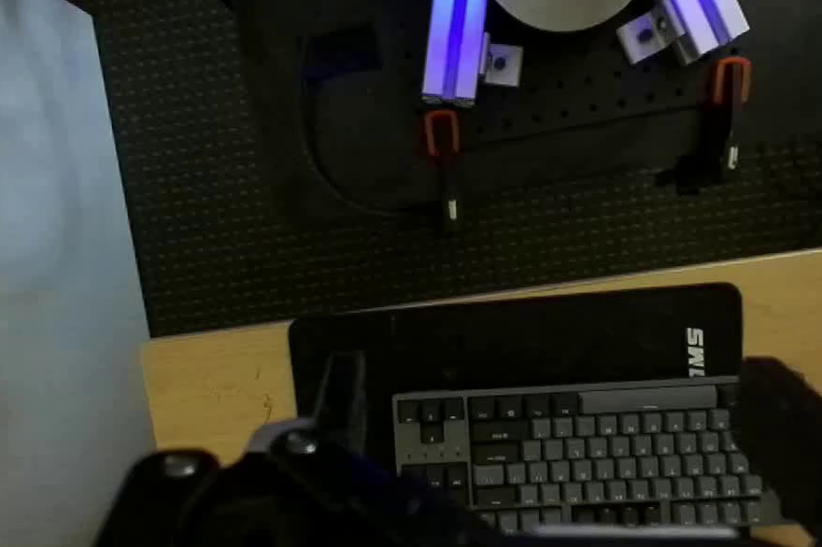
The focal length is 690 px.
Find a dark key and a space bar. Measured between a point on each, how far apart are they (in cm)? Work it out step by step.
Dark key: pixel (499, 453), depth ≈ 60.9 cm
Space bar: pixel (661, 397), depth ≈ 60.1 cm
Offset in the image plane ≈ 15.0 cm
Depth offset = 60.9 − 60.1 = 0.8 cm
Distance = √(offset in the image plane² + depth offset²) = √(15.0² + 0.8²) = 15.0 cm
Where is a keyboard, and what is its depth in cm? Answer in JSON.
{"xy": [582, 453], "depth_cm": 60.4}
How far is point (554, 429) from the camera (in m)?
0.605
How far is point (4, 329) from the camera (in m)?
1.005
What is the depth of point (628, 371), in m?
0.625
